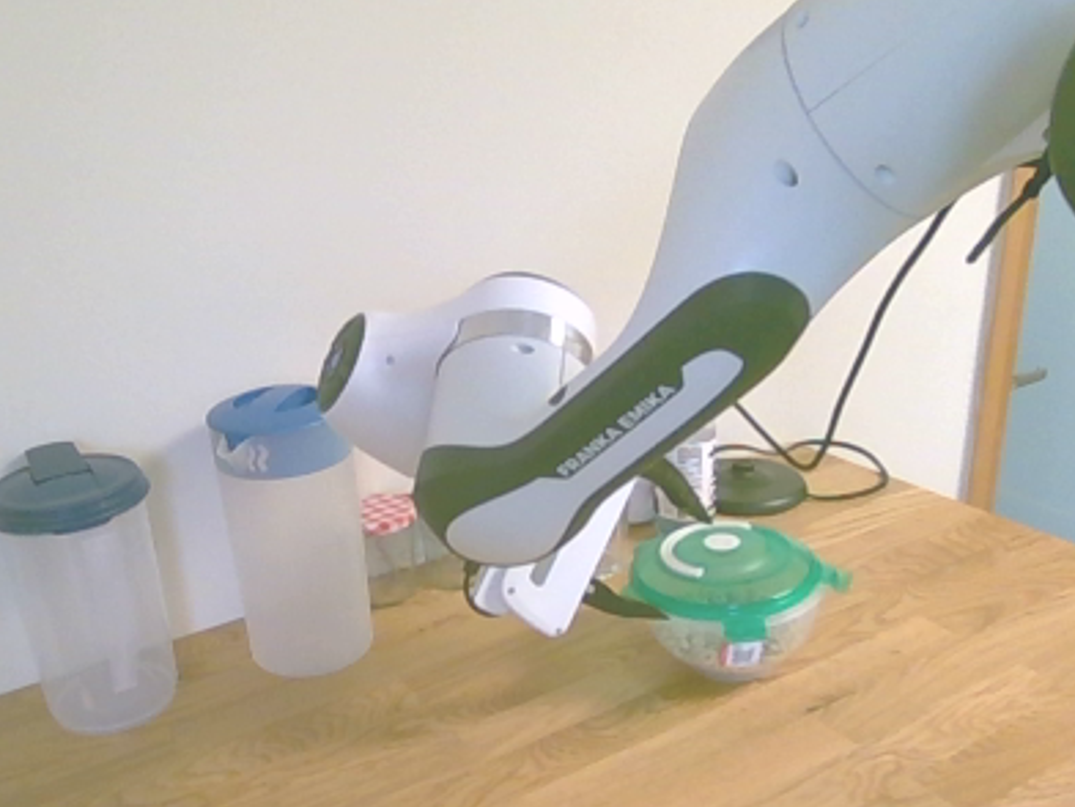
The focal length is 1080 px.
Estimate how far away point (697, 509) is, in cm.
86.1
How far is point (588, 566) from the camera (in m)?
0.81
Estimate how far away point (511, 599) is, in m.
0.78
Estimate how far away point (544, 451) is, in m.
0.56
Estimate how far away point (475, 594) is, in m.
0.78
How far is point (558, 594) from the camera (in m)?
0.80
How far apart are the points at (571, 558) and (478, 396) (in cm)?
22.3
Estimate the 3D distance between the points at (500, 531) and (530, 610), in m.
0.20
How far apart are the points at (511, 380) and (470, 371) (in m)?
0.03
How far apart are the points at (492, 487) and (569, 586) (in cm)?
24.0
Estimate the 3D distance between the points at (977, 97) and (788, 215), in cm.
8.2
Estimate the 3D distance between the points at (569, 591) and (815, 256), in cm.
37.9
